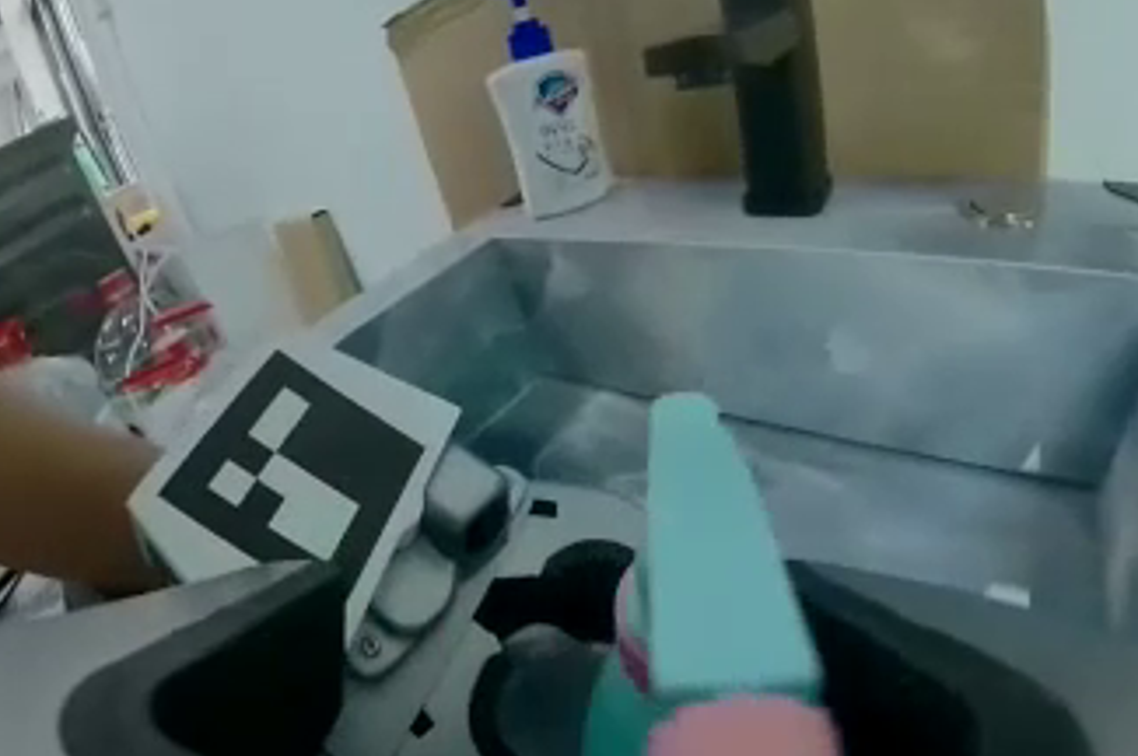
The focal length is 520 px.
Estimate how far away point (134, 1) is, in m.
1.041
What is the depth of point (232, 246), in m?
1.012
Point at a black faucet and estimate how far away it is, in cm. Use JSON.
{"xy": [744, 50], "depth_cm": 18.7}
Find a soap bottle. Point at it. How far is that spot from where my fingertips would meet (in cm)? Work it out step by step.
Where the fingertips would meet: at (515, 551), depth ~ 10.7 cm
Soap bottle: at (544, 103), depth ~ 36.6 cm
Forward = object depth - fingertip depth = 36.6 - 10.7 = 25.9 cm
Right of the fingertips ~ 0.4 cm
Down from the fingertips ~ -20.0 cm
Total distance = sqrt(forward**2 + right**2 + down**2) = sqrt(25.9**2 + 0.4**2 + (-20.0)**2) = 32.7 cm
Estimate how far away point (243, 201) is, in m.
1.152
